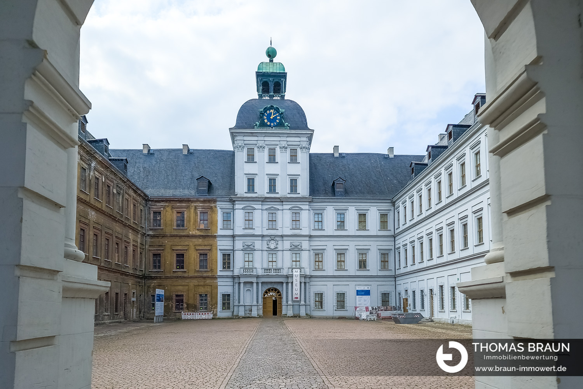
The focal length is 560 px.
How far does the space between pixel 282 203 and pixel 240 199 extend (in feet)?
13.0

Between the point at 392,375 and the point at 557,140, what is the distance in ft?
29.0

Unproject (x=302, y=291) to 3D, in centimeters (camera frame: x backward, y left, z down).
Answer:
(-5219, -102, 893)

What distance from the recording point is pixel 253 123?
5412cm

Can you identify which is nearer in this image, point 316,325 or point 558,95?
point 558,95

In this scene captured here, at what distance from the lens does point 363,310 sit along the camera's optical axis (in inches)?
1829

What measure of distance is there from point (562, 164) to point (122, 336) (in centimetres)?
2602

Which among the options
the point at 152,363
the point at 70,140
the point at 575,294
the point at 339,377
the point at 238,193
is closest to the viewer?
the point at 575,294

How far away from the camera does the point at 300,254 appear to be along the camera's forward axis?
174ft

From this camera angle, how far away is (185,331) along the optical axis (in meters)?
31.0

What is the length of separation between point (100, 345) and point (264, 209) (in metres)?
32.4

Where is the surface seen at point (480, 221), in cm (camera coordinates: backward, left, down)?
(-3356, -1122, 161)

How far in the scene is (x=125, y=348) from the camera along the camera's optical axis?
20016 millimetres

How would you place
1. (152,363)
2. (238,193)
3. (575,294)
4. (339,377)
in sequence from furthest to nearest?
(238,193), (152,363), (339,377), (575,294)

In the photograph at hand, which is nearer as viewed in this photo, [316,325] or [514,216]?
[514,216]

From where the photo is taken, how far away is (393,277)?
54312mm

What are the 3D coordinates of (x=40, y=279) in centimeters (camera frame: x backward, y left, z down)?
(-451, 200, 68)

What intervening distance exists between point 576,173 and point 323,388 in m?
7.43

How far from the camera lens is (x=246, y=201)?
2092 inches

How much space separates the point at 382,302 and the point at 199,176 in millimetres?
21631

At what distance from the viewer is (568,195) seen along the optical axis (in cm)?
421

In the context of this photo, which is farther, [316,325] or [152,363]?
[316,325]

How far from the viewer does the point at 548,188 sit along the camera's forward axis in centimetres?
423
